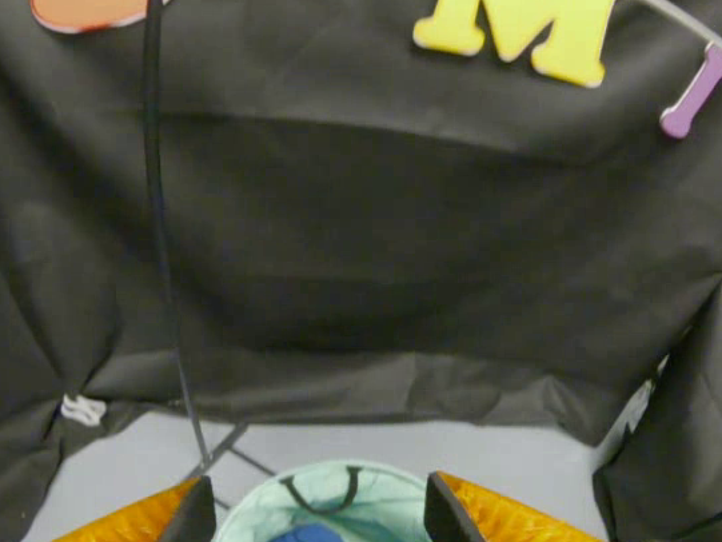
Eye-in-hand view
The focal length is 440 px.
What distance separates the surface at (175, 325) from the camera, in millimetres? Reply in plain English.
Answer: The range from the camera to the surface at (175, 325) is 599 millimetres.
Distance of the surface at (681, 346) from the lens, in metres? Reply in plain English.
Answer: The distance between the lens and the surface at (681, 346) is 0.757 metres.
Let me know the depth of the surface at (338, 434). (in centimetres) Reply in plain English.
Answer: The surface at (338, 434) appears at a camera distance of 103.8 centimetres.
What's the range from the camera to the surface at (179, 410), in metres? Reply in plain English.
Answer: From where the picture was taken, the surface at (179, 410) is about 1.023 metres away.
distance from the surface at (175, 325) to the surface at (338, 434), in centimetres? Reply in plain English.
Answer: A straight line from the surface at (175, 325) to the surface at (338, 434) would be 63.1 centimetres long.
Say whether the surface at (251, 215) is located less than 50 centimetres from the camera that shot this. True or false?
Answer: False
